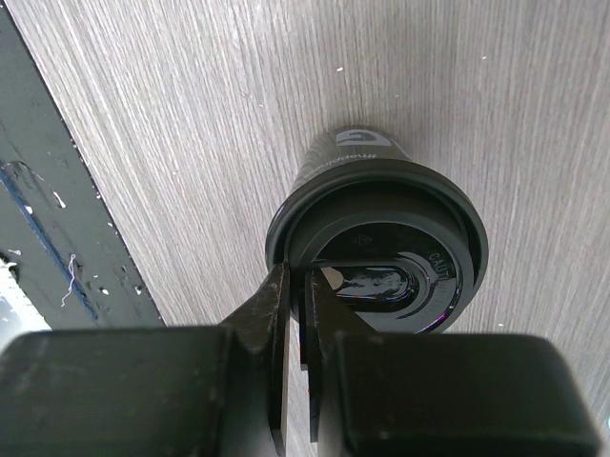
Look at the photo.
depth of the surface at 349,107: 22.0 cm
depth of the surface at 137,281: 30.4 cm
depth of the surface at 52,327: 33.7 cm
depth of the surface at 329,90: 21.5 cm
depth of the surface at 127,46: 20.5 cm
